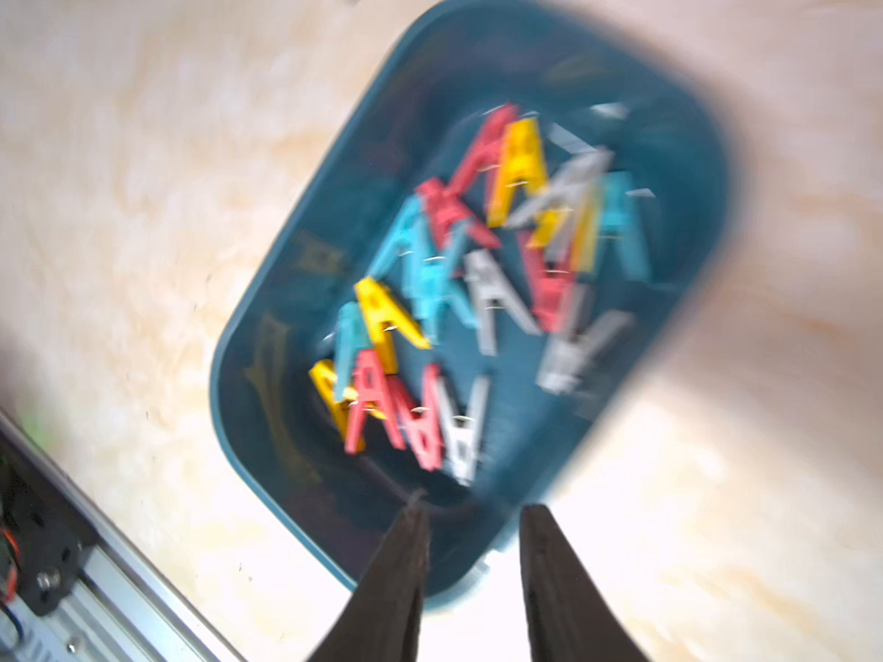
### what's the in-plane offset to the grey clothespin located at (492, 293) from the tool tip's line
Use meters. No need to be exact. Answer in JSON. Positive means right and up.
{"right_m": 0.01, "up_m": 0.01}

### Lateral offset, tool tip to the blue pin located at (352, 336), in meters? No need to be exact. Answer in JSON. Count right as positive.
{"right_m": -0.08}

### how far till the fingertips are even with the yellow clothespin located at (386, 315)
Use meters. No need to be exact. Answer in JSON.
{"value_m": 0.14}

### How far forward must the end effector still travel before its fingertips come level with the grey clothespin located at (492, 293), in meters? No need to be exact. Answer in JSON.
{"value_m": 0.14}

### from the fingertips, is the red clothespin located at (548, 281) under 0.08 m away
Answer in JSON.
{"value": false}

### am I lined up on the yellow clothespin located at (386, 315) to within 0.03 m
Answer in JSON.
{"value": false}

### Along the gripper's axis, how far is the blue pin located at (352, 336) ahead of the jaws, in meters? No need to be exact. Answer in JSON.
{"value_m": 0.14}

